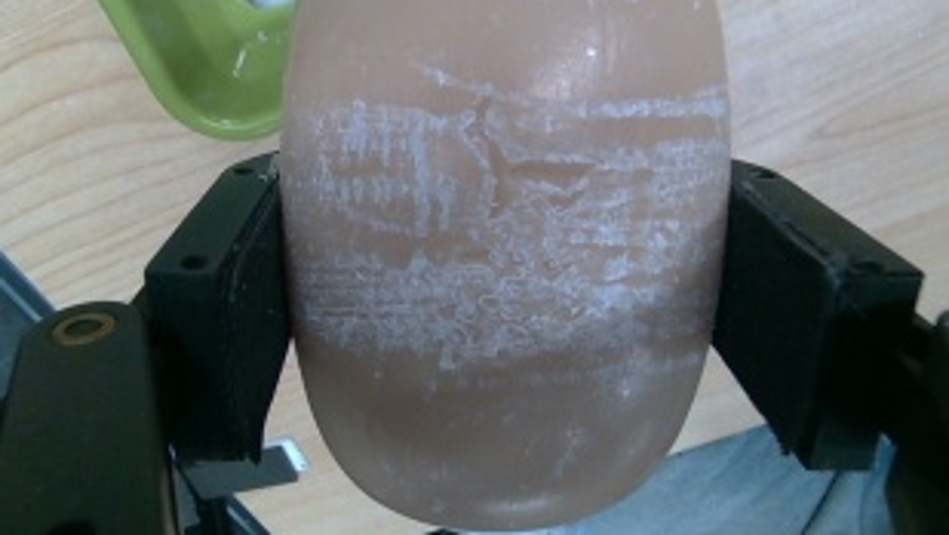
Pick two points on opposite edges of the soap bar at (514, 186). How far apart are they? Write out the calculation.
Real size ≈ 5.4 cm
Opposite edges: (284, 186), (726, 186)
Size in the image = 726 − 284 = 442 px
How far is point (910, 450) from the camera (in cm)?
6.7
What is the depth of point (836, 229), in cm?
7.6
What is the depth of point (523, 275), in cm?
7.8
